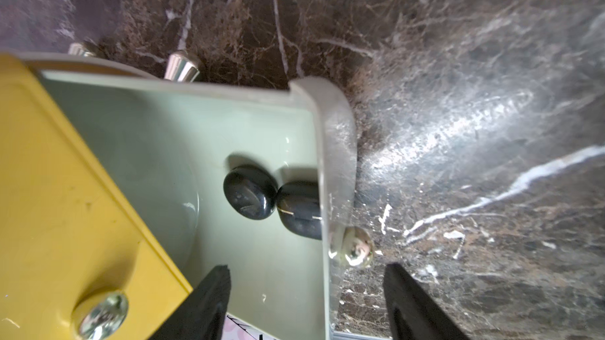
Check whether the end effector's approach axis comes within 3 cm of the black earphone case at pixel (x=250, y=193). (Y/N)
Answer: N
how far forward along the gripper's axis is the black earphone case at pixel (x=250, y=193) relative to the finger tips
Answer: 8.2 cm
